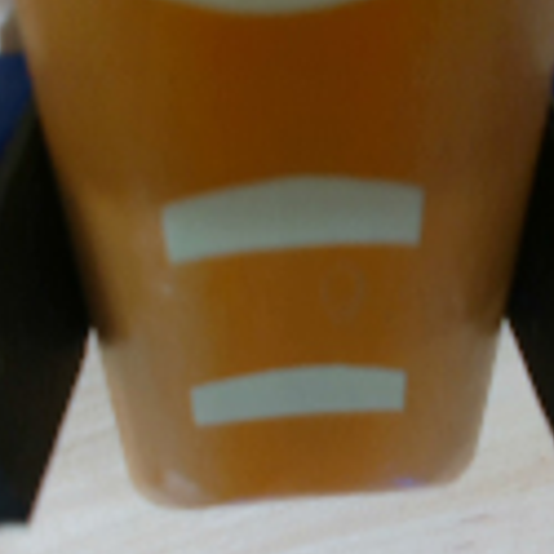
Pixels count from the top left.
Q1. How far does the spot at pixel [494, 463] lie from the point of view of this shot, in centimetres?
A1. It's 10.1 cm away.

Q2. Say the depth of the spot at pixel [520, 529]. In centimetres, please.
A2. It's about 11.1 cm away.

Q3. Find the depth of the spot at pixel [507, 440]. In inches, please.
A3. Somewhere near 3.9 in.

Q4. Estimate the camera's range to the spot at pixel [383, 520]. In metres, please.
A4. Roughly 0.108 m from the viewpoint.

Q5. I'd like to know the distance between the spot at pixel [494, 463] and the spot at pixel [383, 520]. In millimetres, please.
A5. approx 23 mm

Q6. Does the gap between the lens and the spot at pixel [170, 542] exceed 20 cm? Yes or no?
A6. No

